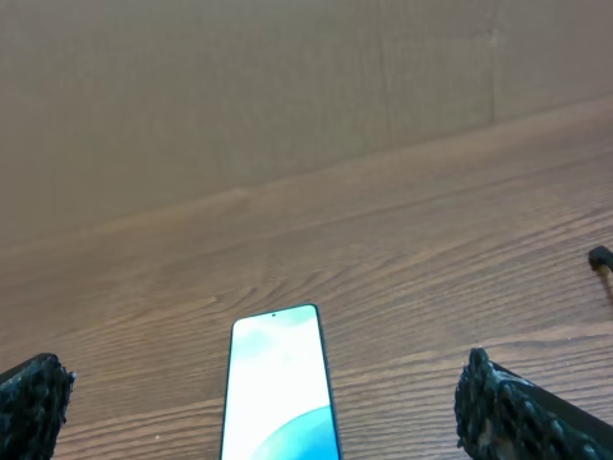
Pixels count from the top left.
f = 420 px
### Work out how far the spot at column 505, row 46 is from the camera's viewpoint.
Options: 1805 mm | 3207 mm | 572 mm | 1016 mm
572 mm

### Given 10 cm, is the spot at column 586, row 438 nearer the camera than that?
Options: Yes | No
Yes

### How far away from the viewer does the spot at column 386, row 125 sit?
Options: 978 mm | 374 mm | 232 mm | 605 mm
605 mm

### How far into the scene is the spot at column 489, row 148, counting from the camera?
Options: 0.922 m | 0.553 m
0.553 m

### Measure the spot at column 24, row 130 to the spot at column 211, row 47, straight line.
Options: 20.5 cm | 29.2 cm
29.2 cm

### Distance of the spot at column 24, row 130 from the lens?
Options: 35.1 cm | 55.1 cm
55.1 cm

